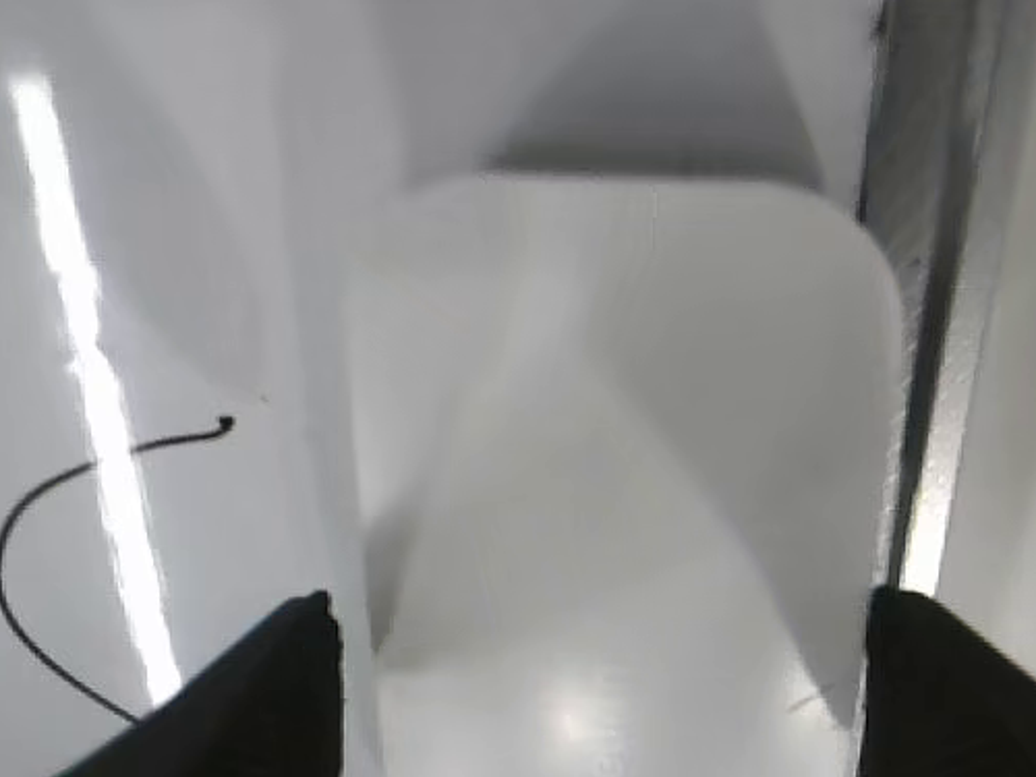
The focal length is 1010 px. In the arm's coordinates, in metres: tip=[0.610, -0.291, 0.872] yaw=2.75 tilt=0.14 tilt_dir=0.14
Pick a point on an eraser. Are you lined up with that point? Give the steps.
Eraser: pixel (624, 523)
Going straight down, the gripper lands at: (605, 609)
Offset right in the image ≈ 0.002 m
Offset up in the image ≈ 0.013 m
Image right, in the arm's axes = (cos(yaw), sin(yaw)) = (cos(2.75), sin(2.75)) = (-0.924, 0.382)
Image up, in the arm's axes = (-sin(yaw), cos(yaw)) = (-0.382, -0.924)
Move = offset right × image right + offset up × image up = 0.002 × (-0.924, 0.382) + 0.013 × (-0.382, -0.924) = (-0.007, -0.011) m
New position = tip + move = (0.610, -0.291) + (-0.007, -0.011) = (0.603, -0.302) m
Distance to move = √((-0.007)² + (-0.011)²) = 0.013 m
Lined up (within 0.02 m)? 0.013 < 0.02, so yes
